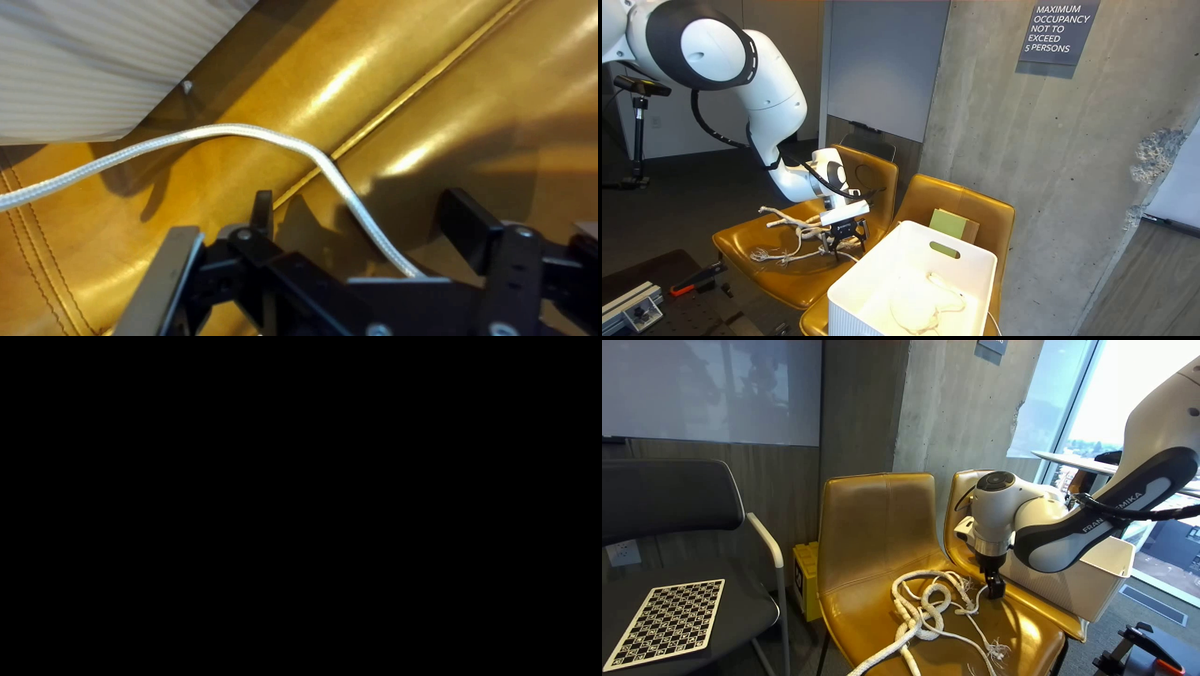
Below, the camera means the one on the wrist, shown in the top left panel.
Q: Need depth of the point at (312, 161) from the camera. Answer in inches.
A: about 7.7 in
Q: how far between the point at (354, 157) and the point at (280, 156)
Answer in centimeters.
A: about 4.3 cm
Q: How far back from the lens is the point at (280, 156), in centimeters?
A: about 20.0 cm
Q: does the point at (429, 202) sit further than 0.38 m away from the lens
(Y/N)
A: N
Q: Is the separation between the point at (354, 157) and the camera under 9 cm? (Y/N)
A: N
